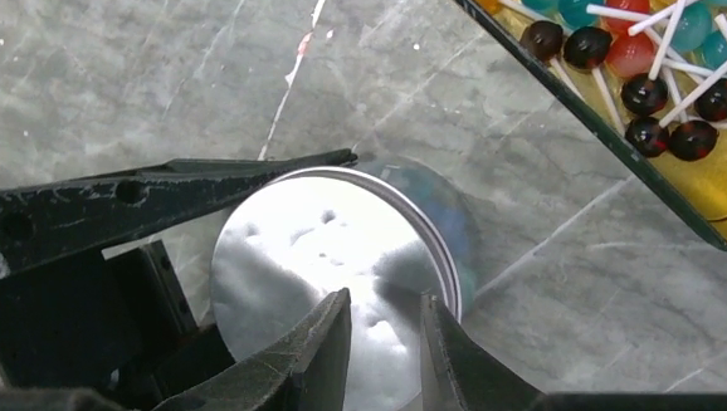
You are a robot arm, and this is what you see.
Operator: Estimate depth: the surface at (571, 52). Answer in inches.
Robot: 7.0 inches
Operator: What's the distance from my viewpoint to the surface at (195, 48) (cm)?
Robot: 24.6 centimeters
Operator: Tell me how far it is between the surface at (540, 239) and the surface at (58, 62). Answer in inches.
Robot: 9.4 inches
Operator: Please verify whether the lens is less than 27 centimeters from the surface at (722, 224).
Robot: yes
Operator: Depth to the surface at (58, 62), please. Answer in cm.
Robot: 27.4 centimeters
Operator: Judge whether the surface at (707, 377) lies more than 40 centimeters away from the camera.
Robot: no
